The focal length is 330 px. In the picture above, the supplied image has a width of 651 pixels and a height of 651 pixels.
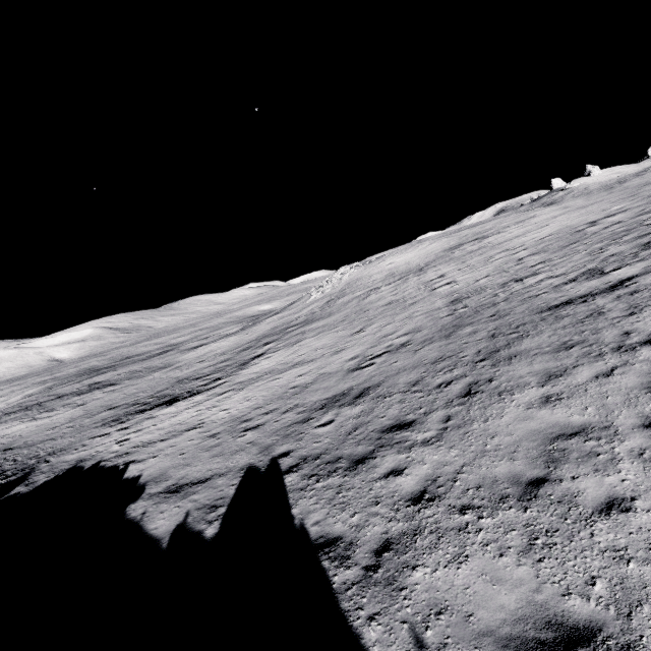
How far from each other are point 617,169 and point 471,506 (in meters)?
95.1

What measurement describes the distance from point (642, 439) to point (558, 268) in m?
13.2

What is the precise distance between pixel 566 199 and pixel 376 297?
115 feet

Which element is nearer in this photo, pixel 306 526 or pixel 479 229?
pixel 306 526

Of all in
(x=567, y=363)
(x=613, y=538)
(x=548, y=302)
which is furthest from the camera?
(x=548, y=302)

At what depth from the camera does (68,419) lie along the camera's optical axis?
27.2 meters

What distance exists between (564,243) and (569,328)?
12.6 m

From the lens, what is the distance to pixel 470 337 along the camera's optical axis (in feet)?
45.0

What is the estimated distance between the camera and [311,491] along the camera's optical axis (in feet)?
27.5

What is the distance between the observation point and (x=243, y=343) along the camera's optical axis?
36.1 meters

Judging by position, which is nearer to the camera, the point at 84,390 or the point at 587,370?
the point at 587,370

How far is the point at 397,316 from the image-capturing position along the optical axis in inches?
827

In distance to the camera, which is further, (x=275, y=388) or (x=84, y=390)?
(x=84, y=390)

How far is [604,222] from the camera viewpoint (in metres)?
21.1

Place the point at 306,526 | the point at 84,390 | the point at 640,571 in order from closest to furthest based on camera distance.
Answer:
the point at 640,571
the point at 306,526
the point at 84,390

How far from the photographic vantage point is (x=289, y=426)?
496 inches

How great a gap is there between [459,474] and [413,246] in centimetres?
3985

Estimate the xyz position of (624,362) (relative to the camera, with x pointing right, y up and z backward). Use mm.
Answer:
(7717, -960, -8414)

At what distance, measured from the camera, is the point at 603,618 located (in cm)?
410

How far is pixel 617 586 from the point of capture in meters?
4.35

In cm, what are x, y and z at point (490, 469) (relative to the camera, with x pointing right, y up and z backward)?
(354, -308, -698)

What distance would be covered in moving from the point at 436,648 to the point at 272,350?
77.1 ft

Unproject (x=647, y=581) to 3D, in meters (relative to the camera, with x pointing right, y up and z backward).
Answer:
(4.24, -3.37, -4.29)
